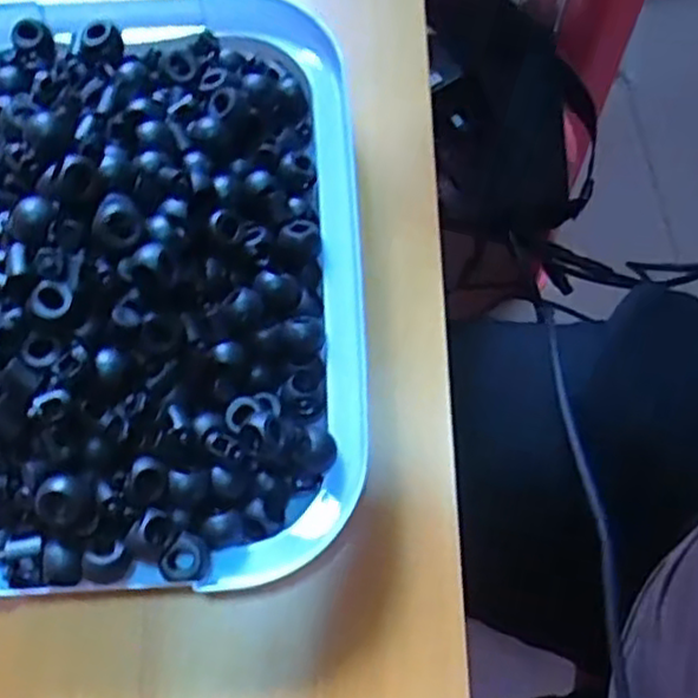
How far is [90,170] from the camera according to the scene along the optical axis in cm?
28.0

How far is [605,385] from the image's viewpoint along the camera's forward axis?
1.133 ft

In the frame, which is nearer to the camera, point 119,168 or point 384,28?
point 119,168

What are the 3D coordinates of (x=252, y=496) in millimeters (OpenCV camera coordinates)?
(-36, 55, 285)

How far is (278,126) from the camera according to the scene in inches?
13.85

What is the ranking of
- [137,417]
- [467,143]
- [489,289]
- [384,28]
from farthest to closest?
[489,289]
[467,143]
[384,28]
[137,417]

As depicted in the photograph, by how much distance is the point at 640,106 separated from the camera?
105.0 centimetres

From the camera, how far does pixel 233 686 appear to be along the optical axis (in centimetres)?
28.4

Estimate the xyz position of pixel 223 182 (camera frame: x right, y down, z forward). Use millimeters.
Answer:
(-51, -68, 319)

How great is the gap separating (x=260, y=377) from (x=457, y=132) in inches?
14.52

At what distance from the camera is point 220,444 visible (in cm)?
28.0

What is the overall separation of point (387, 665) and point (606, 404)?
15.0 centimetres

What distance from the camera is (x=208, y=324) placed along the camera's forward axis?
29.6 centimetres

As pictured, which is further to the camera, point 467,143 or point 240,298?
point 467,143

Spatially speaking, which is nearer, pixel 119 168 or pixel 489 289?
pixel 119 168

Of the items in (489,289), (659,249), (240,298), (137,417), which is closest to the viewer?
(137,417)

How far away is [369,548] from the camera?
301mm

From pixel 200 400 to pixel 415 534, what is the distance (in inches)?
3.92

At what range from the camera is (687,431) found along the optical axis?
348 mm

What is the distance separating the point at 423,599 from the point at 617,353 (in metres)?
0.140

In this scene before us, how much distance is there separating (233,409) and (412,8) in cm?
24.4

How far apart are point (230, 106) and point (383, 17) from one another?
0.129 metres

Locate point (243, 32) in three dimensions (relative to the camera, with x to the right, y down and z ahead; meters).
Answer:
(-0.049, -0.147, 0.368)
